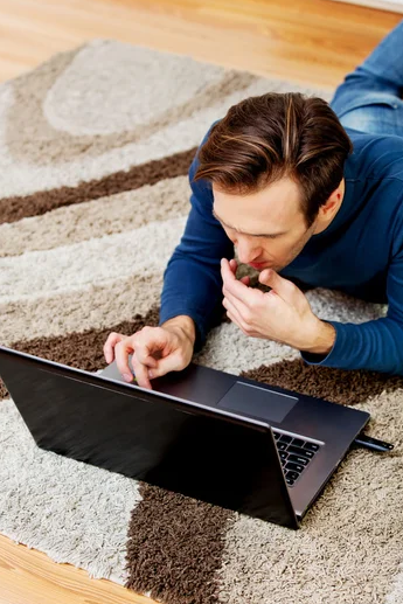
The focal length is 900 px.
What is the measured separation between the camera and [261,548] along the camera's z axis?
3.93ft

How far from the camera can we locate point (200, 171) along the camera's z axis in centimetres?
124

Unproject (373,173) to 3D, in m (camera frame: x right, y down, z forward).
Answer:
(0.26, -0.19, 1.36)

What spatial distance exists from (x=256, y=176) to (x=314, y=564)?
0.51 m

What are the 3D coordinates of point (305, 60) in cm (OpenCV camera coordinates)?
(30, -69, 260)

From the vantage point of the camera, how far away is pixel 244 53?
264 cm

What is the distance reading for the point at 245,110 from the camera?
124 cm

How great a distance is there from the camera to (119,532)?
1.23 metres

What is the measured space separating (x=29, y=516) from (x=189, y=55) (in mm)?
1725

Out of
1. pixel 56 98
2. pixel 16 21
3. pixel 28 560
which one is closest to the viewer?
pixel 28 560

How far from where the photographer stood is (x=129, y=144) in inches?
85.4

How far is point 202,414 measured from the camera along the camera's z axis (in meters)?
1.03

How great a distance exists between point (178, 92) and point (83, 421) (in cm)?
138

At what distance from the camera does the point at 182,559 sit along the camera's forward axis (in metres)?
1.19

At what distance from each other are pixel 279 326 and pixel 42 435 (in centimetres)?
38

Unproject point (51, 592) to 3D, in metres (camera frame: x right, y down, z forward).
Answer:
(-0.20, 0.38, 1.18)

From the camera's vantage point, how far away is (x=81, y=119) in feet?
7.49

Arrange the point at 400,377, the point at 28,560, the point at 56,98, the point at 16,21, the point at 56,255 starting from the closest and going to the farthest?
the point at 28,560 < the point at 400,377 < the point at 56,255 < the point at 56,98 < the point at 16,21

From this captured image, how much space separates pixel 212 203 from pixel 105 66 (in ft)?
4.10

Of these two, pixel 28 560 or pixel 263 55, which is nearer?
pixel 28 560

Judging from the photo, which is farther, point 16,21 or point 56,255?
point 16,21

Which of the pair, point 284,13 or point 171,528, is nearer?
point 171,528

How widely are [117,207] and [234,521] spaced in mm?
898
